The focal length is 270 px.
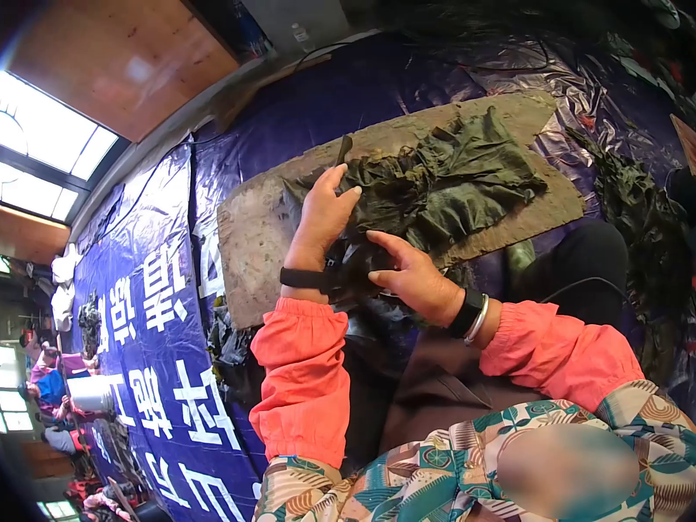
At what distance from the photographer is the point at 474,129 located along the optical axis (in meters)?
0.41

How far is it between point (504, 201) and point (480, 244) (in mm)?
89

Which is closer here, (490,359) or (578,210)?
(490,359)

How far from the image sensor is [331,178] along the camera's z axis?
1.192 feet

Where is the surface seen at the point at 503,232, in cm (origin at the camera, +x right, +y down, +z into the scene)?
(24.6, -4.7, 37.3)

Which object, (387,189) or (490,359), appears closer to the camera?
(490,359)

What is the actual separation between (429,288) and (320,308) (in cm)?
13.1

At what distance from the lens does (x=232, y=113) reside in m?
1.21

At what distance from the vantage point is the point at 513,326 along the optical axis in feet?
0.84

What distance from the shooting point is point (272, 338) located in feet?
0.97

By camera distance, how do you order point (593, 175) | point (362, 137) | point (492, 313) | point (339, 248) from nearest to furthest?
point (492, 313), point (339, 248), point (362, 137), point (593, 175)

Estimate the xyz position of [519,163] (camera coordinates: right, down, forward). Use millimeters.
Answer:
(291, -169, 367)

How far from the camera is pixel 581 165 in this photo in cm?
64.7

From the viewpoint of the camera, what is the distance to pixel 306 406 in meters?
0.26

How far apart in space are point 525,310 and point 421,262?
0.14m

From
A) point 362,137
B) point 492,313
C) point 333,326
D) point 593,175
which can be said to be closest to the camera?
point 492,313

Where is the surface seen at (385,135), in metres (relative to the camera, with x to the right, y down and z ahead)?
(0.067, -0.234, 0.456)

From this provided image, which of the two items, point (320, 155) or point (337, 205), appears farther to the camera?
point (320, 155)

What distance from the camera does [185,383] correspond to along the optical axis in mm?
1001

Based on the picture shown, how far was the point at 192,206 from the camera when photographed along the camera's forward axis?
1.14m

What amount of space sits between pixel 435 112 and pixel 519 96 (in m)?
0.21

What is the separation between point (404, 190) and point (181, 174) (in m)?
1.34

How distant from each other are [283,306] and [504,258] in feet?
2.22
